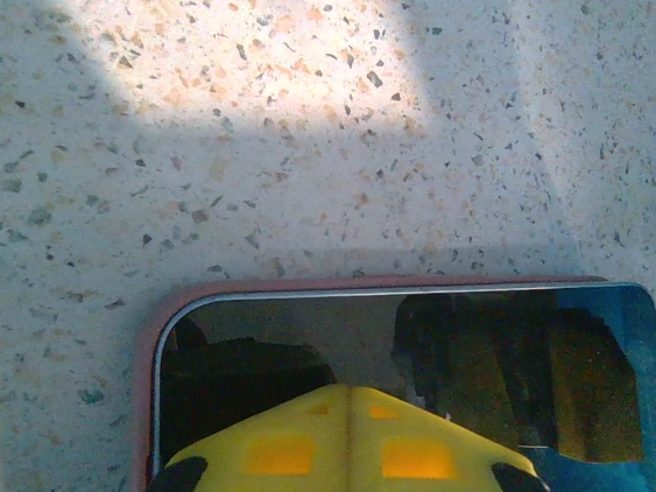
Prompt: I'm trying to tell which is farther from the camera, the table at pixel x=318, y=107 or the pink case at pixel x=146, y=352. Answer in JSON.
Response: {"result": "table"}

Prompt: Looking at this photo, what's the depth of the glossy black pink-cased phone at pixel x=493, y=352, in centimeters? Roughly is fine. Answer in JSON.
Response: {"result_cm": 12}

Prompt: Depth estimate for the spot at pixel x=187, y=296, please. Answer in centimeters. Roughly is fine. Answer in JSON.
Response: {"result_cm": 9}

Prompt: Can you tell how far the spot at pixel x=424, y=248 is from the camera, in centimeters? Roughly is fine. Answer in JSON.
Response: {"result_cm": 12}

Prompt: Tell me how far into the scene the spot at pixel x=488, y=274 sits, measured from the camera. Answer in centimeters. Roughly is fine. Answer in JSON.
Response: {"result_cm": 13}

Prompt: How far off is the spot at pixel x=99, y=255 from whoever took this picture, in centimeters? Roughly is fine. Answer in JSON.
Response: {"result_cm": 9}

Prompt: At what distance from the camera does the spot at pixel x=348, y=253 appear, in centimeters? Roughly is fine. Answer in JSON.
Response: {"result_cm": 11}

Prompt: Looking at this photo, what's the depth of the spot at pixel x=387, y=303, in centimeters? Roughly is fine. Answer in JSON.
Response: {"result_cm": 11}

